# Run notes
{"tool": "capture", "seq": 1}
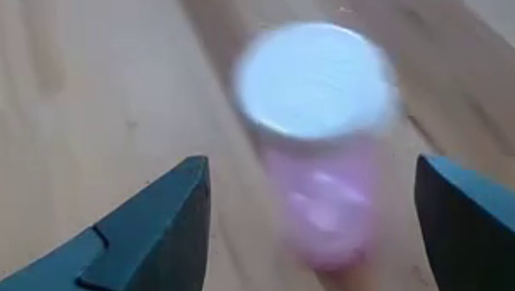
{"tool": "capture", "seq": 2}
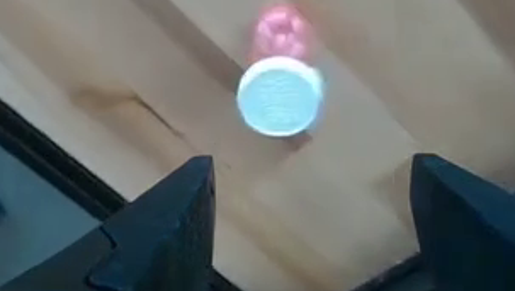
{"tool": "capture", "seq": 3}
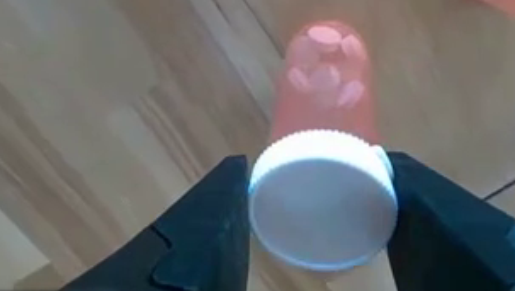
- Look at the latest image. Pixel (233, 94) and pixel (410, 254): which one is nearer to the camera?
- Looks like pixel (410, 254).
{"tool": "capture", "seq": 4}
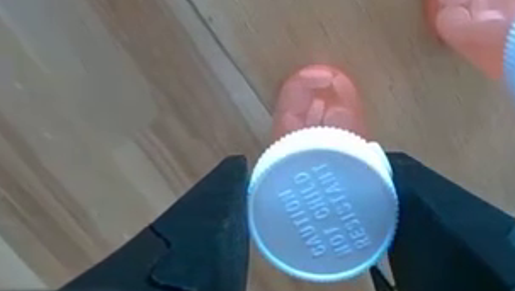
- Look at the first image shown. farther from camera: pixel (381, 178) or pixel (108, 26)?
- Looks like pixel (108, 26).
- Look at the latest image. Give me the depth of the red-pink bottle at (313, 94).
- 14.6 centimetres.
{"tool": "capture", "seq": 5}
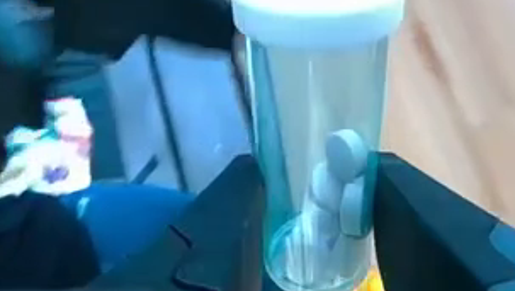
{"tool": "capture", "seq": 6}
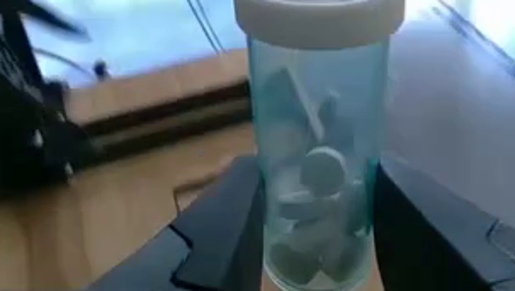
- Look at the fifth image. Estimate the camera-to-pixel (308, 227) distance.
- Around 9.8 centimetres.
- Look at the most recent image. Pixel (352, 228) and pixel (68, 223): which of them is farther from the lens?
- Pixel (68, 223), it's more distant.
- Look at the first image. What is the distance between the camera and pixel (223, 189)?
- Roughly 15.6 centimetres.
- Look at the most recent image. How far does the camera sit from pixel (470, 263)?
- 6.6 centimetres or so.
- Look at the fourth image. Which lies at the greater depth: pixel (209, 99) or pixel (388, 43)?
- Pixel (209, 99) lies farther out.
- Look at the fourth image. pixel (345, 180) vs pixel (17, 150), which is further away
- Pixel (17, 150) is the farther one.
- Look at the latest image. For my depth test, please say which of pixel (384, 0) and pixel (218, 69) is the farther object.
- Probably pixel (218, 69).
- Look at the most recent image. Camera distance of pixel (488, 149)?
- I'd say 187.0 centimetres.
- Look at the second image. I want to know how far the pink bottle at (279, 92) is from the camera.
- 18.1 centimetres or so.
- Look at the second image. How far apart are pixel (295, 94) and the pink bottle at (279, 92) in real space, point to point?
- Around 0.5 centimetres.
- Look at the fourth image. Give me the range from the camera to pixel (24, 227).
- Depth: 33.7 centimetres.
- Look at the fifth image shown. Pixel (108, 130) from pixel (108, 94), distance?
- Around 20.3 centimetres, point to point.
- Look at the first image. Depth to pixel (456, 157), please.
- Close to 15.0 centimetres.
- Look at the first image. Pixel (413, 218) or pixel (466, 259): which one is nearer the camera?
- Pixel (466, 259), by the look of it.
